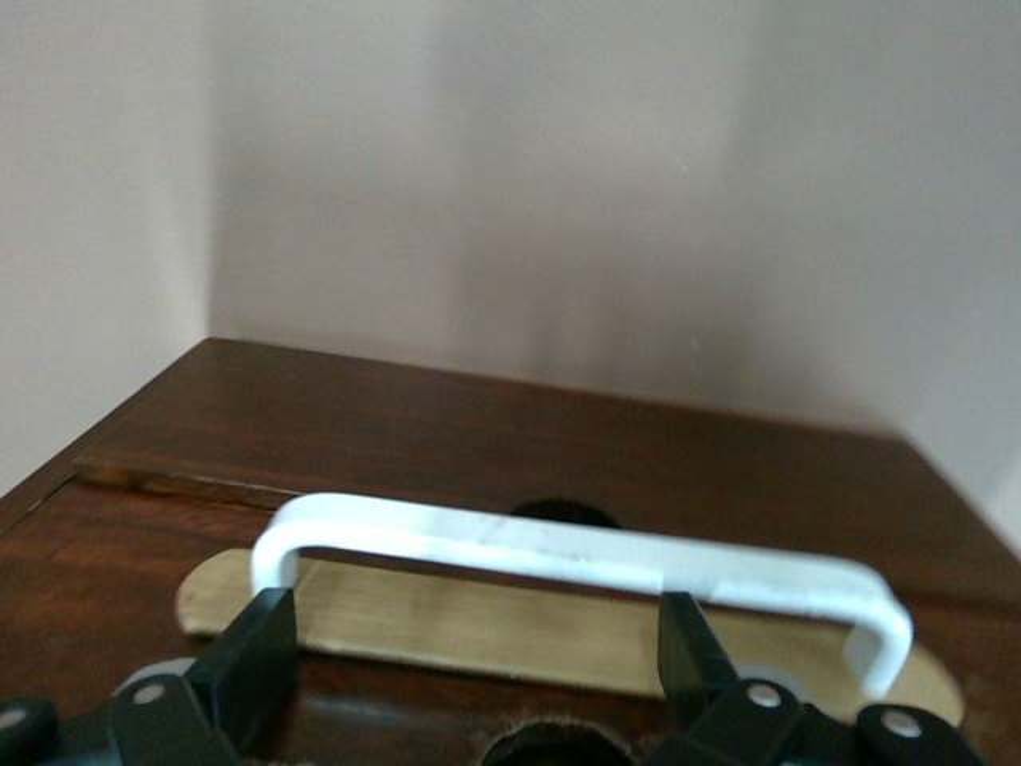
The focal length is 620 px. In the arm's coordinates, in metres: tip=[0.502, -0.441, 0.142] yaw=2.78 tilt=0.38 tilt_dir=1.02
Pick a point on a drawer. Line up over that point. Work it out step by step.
Drawer: at (431, 619)
Going straight down, the gripper lands at: (476, 623)
Error right in the image ≈ -0.011 m
Error up in the image ≈ 0.004 m
Image right, in the arm's axes = (cos(yaw), sin(yaw)) = (cos(2.78), sin(2.78)) = (-0.935, 0.354)
Image up, in the arm's axes = (-sin(yaw), cos(yaw)) = (-0.354, -0.935)
Move = error right × image right + error up × image up = -0.011 × (-0.935, 0.354) + 0.004 × (-0.354, -0.935) = (0.009, -0.008) m
New position = tip + move = (0.502, -0.441) + (0.009, -0.008) = (0.511, -0.449) m
Distance to move = √(0.009² + (-0.008)²) = 0.012 m
Lined up before the move (within 0.02 m)? 0.012 < 0.02, so yes
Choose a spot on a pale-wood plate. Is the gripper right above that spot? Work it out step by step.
Pale-wood plate: at (527, 631)
Going straight down, the gripper lands at: (476, 623)
Error right in the image ≈ 0.014 m
Error up in the image ≈ 0.001 m
Image right, in the arm's axes = (cos(yaw), sin(yaw)) = (cos(2.78), sin(2.78)) = (-0.935, 0.354)
Image up, in the arm's axes = (-sin(yaw), cos(yaw)) = (-0.354, -0.935)
Move = error right × image right + error up × image up = 0.014 × (-0.935, 0.354) + 0.001 × (-0.354, -0.935) = (-0.013, 0.004) m
New position = tip + move = (0.502, -0.441) + (-0.013, 0.004) = (0.489, -0.437) m
Distance to move = √((-0.013)² + 0.004²) = 0.014 m
Lined up (within 0.02 m)? 0.014 < 0.02, so yes
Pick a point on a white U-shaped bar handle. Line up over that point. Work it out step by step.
White U-shaped bar handle: at (575, 551)
Going straight down, the gripper lands at: (476, 623)
Error right in the image ≈ 0.025 m
Error up in the image ≈ 0.029 m
Image right, in the arm's axes = (cos(yaw), sin(yaw)) = (cos(2.78), sin(2.78)) = (-0.935, 0.354)
Image up, in the arm's axes = (-sin(yaw), cos(yaw)) = (-0.354, -0.935)
Move = error right × image right + error up × image up = 0.025 × (-0.935, 0.354) + 0.029 × (-0.354, -0.935) = (-0.034, -0.018) m
New position = tip + move = (0.502, -0.441) + (-0.034, -0.018) = (0.468, -0.459) m
Distance to move = √((-0.034)² + (-0.018)²) = 0.038 m
Lined up before the move (within 0.02 m)? 0.038 ≥ 0.02, so no
